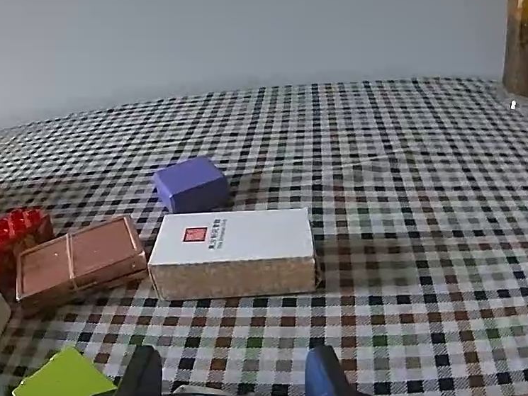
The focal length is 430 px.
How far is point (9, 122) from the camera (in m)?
0.495
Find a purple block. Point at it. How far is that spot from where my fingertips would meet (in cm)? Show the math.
Where the fingertips would meet: pixel (232, 362), depth ≈ 12.9 cm
Purple block: pixel (188, 187), depth ≈ 25.7 cm
Ahead = object depth - fingertip depth = 25.7 - 12.9 = 12.8 cm
Right of the fingertips ≈ -2.5 cm
Down from the fingertips ≈ -7.0 cm
Total distance = sqrt(ahead^2 + right^2 + down^2) = sqrt(12.8^2 + (-2.5)^2 + (-7.0)^2) = 14.8 cm
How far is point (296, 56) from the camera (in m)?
0.423
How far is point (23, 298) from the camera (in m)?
0.203
